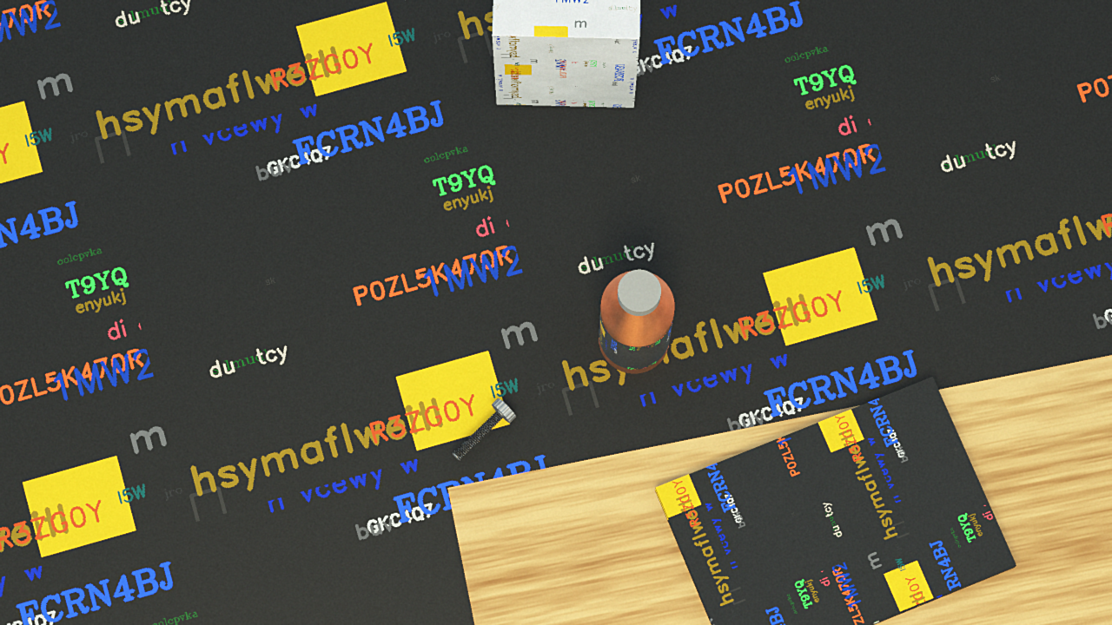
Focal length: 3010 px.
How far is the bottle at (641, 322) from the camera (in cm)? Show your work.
Real span ≈ 5.0 cm
Edges: (600, 317), (671, 326)
Apparent span = √((671 − 600)² + (326 − 317)²) = 72 px
Depth = focal length × real span ÷ apparent span = 3010 × 5.0 ÷ 72 = 209.0 cm
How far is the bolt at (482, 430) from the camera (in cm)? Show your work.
Real span ≈ 5.3 cm
Edges: (456, 457), (508, 406)
Apparent span = √((508 − 456)² + (457 − 406)²) = 73 px
Depth = focal length × real span ÷ apparent span = 3010 × 5.3 ÷ 73 = 218.5 cm
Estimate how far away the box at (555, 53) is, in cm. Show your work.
Real span ≈ 10.3 cm
Edges: (493, 53), (638, 53)
Apparent span = 638 − 493 = 145 px
Depth = focal length × real span ÷ apparent span = 3010 × 10.3 ÷ 145 = 213.8 cm
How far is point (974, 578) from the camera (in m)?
2.172
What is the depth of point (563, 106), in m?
2.267
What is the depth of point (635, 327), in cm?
210.5
